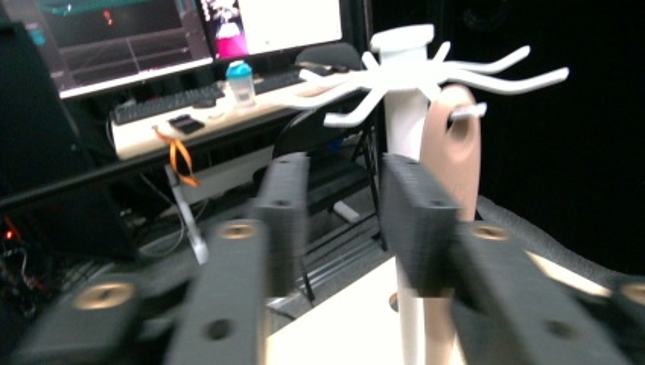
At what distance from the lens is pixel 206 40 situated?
1.401 meters

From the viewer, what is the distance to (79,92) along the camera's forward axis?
1228 mm

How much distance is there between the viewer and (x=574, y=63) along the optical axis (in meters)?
1.013

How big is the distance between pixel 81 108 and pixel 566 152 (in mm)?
1848

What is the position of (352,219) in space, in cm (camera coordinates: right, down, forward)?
(15.7, 19.4, 173.4)

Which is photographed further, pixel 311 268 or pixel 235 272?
pixel 311 268

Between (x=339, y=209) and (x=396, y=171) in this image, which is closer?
(x=396, y=171)

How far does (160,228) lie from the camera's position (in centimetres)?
192.9

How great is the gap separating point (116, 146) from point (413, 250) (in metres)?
1.173

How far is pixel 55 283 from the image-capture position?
154.0 cm

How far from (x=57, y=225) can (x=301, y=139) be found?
1.313 metres

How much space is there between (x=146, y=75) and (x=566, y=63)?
1508 millimetres

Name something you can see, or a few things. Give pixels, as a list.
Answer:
- prong (466, 111)

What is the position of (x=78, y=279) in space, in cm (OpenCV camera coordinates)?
(-118.9, 47.0, 159.7)

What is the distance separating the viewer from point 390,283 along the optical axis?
574mm

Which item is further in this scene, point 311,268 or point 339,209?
point 339,209

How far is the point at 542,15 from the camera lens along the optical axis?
103.3cm

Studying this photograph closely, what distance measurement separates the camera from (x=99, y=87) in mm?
1256
